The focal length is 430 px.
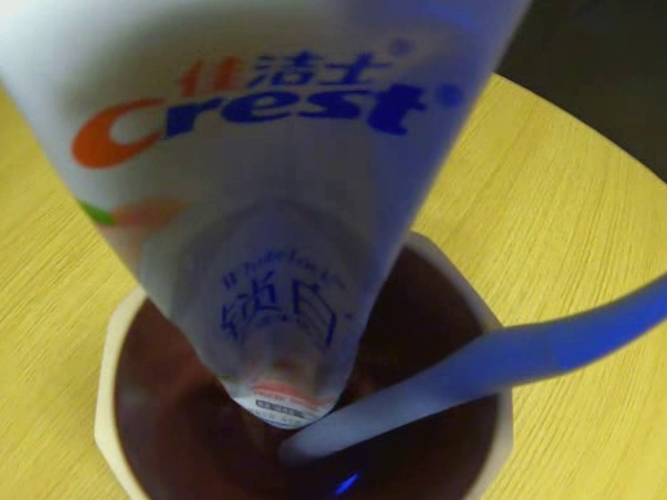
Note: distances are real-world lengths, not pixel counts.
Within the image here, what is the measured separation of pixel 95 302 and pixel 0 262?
0.088 metres

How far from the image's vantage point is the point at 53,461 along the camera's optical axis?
0.469 feet

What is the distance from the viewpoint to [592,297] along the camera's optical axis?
0.217 m

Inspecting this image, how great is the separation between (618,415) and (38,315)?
337 mm

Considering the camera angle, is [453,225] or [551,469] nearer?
[551,469]

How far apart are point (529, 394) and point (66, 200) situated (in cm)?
30.1

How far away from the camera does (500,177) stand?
26.0 cm

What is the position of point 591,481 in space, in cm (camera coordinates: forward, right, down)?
(15.9, 14.7, 12.9)

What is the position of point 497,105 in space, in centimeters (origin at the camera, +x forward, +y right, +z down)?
(30.8, 13.6, -14.1)

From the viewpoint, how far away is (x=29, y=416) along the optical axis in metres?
0.154

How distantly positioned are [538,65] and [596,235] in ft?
0.576

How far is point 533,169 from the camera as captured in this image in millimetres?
269

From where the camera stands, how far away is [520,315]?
0.206 metres

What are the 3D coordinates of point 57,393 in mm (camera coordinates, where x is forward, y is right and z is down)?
(163, -138, 76)

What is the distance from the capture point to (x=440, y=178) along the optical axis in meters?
0.253

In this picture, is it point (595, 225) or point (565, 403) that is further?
point (595, 225)

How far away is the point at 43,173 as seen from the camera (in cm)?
24.2

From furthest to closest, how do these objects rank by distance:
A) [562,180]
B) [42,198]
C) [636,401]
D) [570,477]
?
[562,180], [42,198], [636,401], [570,477]

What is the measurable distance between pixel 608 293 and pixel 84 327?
305 millimetres

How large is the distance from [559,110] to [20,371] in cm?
45.9

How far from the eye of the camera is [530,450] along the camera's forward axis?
168 mm

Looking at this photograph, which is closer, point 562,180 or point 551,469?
point 551,469

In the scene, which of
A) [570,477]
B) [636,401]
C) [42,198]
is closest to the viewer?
[570,477]
